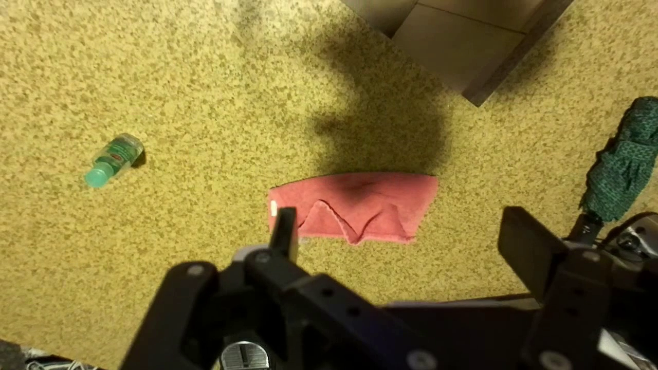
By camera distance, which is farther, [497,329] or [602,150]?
[602,150]

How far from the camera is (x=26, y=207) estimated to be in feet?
1.95

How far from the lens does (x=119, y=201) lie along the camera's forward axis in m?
0.59

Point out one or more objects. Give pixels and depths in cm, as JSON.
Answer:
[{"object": "pink towel", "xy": [369, 187], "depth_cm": 61.6}]

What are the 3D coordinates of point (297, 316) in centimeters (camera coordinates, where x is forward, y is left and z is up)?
(9.1, 0.8, -3.2)

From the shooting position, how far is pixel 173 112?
53.8cm

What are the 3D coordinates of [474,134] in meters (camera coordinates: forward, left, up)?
(0.591, -0.224, 0.081)

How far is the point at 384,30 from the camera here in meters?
0.52

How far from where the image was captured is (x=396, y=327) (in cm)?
7.7

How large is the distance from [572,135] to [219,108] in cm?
55.2

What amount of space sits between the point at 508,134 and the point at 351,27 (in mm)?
301

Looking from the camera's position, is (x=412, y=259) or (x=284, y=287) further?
(x=412, y=259)

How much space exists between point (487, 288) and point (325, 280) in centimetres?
75.6

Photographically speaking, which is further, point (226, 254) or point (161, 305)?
point (226, 254)

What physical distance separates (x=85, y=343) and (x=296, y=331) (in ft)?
2.76

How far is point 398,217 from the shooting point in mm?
629

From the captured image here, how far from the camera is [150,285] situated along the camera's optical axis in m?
0.67

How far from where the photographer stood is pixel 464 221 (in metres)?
0.67
